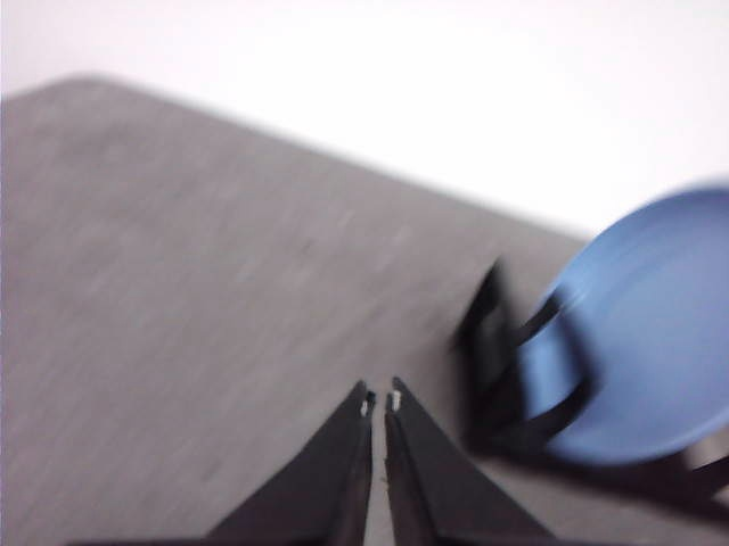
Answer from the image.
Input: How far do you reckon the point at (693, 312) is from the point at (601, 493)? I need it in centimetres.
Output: 13.1 cm.
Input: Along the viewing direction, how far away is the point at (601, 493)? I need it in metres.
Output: 0.339 m.
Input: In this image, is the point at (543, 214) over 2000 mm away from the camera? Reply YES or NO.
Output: NO.
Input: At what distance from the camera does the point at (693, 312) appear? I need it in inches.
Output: 13.2 in.
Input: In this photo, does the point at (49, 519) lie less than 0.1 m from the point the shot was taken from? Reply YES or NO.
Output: NO.
